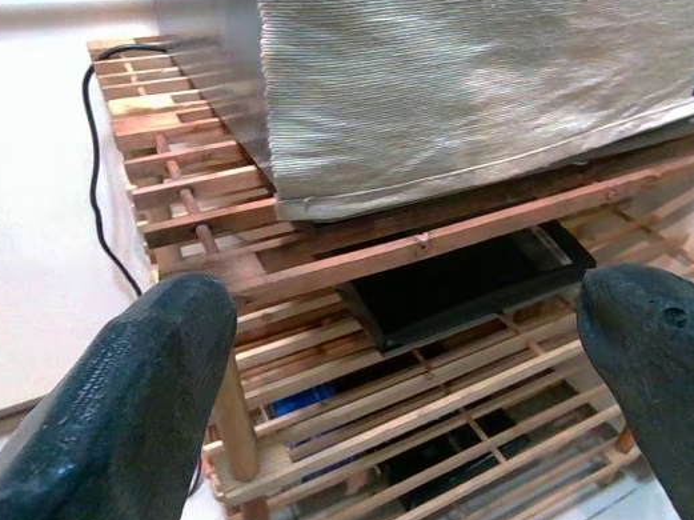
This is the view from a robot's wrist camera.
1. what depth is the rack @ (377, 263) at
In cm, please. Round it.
30 cm.
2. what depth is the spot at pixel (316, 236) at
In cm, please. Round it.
31 cm.
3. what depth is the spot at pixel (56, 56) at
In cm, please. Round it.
60 cm.
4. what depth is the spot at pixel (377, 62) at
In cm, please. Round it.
25 cm.
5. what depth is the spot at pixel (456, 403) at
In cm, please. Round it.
45 cm.
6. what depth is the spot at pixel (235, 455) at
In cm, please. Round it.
37 cm.
